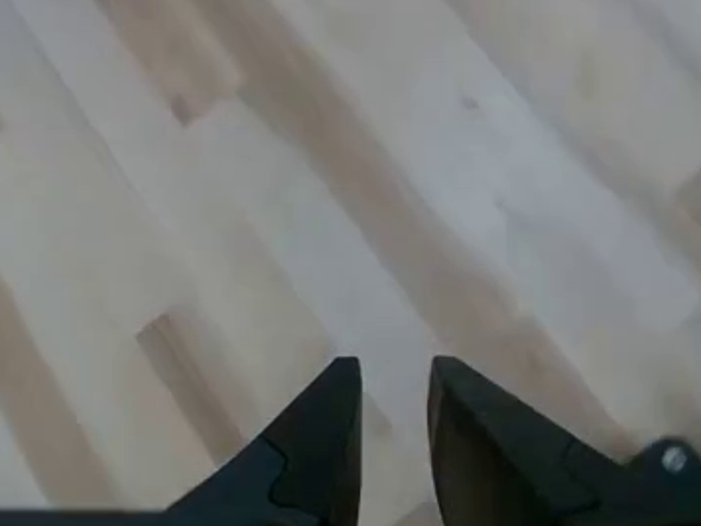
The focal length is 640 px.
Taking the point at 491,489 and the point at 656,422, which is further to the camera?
the point at 656,422

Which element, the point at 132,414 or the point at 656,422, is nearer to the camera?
the point at 656,422

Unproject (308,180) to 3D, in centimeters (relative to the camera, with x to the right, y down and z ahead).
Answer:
(-2.3, -4.5, 34.6)

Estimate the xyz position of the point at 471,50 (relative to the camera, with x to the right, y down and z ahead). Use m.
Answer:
(0.064, -0.113, 0.343)

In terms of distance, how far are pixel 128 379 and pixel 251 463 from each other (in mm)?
302

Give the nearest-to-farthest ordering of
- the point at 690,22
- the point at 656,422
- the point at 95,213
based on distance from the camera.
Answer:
1. the point at 656,422
2. the point at 690,22
3. the point at 95,213

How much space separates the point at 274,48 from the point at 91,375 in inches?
8.27

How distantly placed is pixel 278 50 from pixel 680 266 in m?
0.240

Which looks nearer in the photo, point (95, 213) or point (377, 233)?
point (377, 233)

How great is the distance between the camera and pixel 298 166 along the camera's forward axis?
0.348m

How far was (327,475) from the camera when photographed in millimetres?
65

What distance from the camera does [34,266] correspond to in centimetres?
36.4

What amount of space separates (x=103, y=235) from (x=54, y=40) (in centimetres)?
13.0

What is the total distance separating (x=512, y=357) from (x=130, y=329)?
0.672ft

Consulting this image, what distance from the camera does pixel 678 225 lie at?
312mm

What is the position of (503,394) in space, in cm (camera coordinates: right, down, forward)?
(2.1, 1.8, 8.8)

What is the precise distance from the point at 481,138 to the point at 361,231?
79 mm

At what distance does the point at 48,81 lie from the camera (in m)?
0.382

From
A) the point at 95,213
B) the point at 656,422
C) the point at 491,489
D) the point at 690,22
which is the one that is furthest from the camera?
the point at 95,213

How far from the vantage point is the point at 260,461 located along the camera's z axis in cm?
6.7

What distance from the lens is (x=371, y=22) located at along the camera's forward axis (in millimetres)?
355

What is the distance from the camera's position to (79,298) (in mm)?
356

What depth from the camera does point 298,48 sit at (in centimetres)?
35.9
